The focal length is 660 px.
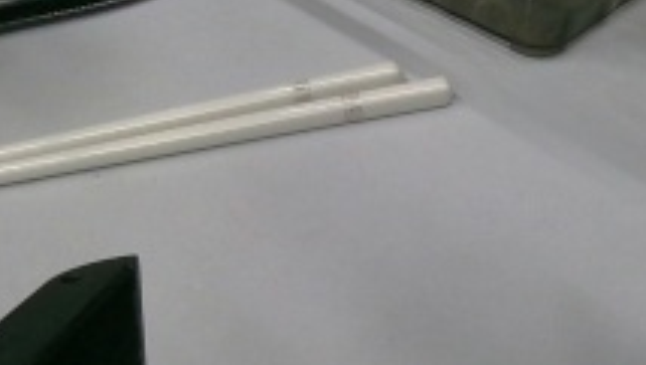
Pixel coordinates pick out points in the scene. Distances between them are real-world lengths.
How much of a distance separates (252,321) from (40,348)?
3.56 inches

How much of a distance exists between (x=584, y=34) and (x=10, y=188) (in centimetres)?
19.0

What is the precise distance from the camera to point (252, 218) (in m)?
0.179

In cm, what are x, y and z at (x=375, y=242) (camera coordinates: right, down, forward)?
(1.4, 1.6, 16.9)

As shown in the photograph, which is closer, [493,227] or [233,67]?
[493,227]

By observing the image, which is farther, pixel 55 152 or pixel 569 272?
pixel 55 152

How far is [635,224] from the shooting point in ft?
0.536

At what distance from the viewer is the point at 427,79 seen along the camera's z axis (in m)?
0.215

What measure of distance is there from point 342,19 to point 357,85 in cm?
3.9

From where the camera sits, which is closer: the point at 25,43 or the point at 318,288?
the point at 318,288

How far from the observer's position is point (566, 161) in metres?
0.182

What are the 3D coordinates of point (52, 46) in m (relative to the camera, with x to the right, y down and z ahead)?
(-0.101, -0.050, 0.253)

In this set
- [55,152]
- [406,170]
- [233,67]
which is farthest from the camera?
[233,67]

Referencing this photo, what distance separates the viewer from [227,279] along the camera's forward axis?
0.542 ft

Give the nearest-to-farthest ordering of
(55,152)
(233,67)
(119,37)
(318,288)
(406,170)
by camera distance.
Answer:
(318,288), (406,170), (55,152), (233,67), (119,37)

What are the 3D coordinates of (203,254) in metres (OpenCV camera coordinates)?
(-0.031, 0.019, 0.172)

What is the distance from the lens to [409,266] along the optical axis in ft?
0.530

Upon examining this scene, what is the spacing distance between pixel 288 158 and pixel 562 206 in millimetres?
78

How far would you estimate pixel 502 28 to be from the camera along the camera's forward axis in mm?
220

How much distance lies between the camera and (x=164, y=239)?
17.7 cm

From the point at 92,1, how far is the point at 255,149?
0.367 feet

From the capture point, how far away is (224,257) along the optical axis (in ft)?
0.559

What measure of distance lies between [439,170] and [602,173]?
44 mm
